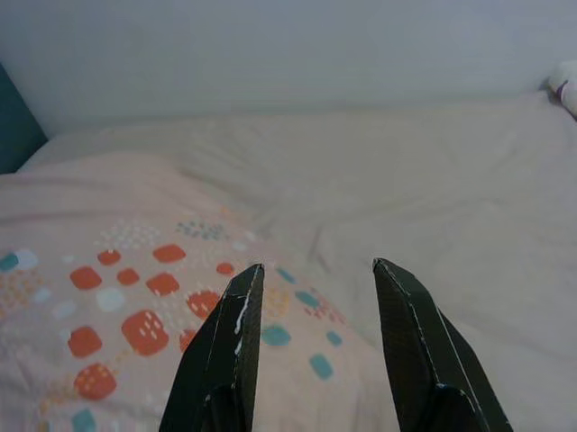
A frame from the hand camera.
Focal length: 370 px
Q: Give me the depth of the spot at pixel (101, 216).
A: about 42.9 cm
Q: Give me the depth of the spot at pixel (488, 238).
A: about 56.1 cm
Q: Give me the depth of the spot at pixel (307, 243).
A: about 57.4 cm
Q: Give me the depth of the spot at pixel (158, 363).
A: about 30.1 cm
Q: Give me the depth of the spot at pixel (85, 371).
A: about 29.5 cm
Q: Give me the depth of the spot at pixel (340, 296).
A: about 49.8 cm
